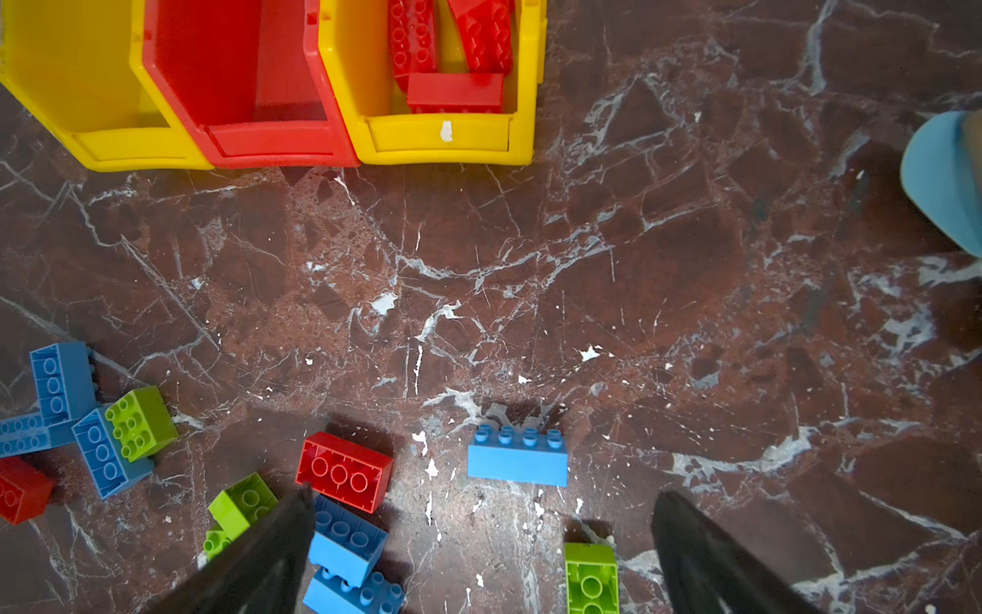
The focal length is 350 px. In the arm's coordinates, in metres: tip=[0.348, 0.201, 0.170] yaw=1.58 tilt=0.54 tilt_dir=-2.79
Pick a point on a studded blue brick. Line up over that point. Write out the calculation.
Studded blue brick: at (530, 459)
Spot straight below the gripper: (518, 392)
Gap right in the picture ≈ 0.010 m
Gap up in the picture ≈ -0.033 m
Picture right, in the arm's axes = (cos(yaw), sin(yaw)) = (cos(1.58), sin(1.58)) = (-0.009, 1.000)
Picture up, in the arm's axes = (-sin(yaw), cos(yaw)) = (-1.000, -0.009)
Move = gap right * picture right + gap up * picture up = 0.010 * (-0.009, 1.000) + (-0.033) * (-1.000, -0.009) = (0.033, 0.010) m
New position = tip + move = (0.348, 0.201) + (0.033, 0.010) = (0.381, 0.211) m
Length of the move = sqrt(0.033^2 + 0.010^2) = 0.034 m
Lined up before moving (within 0.02 m)? 0.034 >= 0.02, so no
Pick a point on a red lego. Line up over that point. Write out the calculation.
Red lego: at (346, 469)
Spot straight below the gripper: (518, 392)
Gap right in the picture ≈ -0.122 m
Gap up in the picture ≈ -0.051 m
Picture right, in the arm's axes = (cos(yaw), sin(yaw)) = (cos(1.58), sin(1.58)) = (-0.009, 1.000)
Picture up, in the arm's axes = (-sin(yaw), cos(yaw)) = (-1.000, -0.009)
Move = gap right * picture right + gap up * picture up = -0.122 * (-0.009, 1.000) + (-0.051) * (-1.000, -0.009) = (0.052, -0.122) m
New position = tip + move = (0.348, 0.201) + (0.052, -0.122) = (0.400, 0.079) m
Length of the move = sqrt(0.052^2 + (-0.122)^2) = 0.133 m
Lined up before moving (within 0.02 m)? 0.133 >= 0.02, so no
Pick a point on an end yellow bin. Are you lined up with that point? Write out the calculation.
End yellow bin: at (394, 137)
Spot straight below the gripper: (518, 392)
Gap right in the picture ≈ -0.075 m
Gap up in the picture ≈ 0.161 m
Picture right, in the arm's axes = (cos(yaw), sin(yaw)) = (cos(1.58), sin(1.58)) = (-0.009, 1.000)
Picture up, in the arm's axes = (-sin(yaw), cos(yaw)) = (-1.000, -0.009)
Move = gap right * picture right + gap up * picture up = -0.075 * (-0.009, 1.000) + 0.161 * (-1.000, -0.009) = (-0.160, -0.076) m
New position = tip + move = (0.348, 0.201) + (-0.160, -0.076) = (0.188, 0.125) m
Length of the move = sqrt((-0.160)^2 + (-0.076)^2) = 0.177 m
Lined up (within 0.02 m)? 0.177 >= 0.02, so no
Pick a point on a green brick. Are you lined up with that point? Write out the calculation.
Green brick: at (138, 414)
Spot straight below the gripper: (518, 392)
Gap right in the picture ≈ -0.311 m
Gap up in the picture ≈ -0.022 m
Picture right, in the arm's axes = (cos(yaw), sin(yaw)) = (cos(1.58), sin(1.58)) = (-0.009, 1.000)
Picture up, in the arm's axes = (-sin(yaw), cos(yaw)) = (-1.000, -0.009)
Move = gap right * picture right + gap up * picture up = -0.311 * (-0.009, 1.000) + (-0.022) * (-1.000, -0.009) = (0.025, -0.311) m
New position = tip + move = (0.348, 0.201) + (0.025, -0.311) = (0.373, -0.110) m
Length of the move = sqrt(0.025^2 + (-0.311)^2) = 0.312 m
Lined up (within 0.02 m)? 0.312 >= 0.02, so no
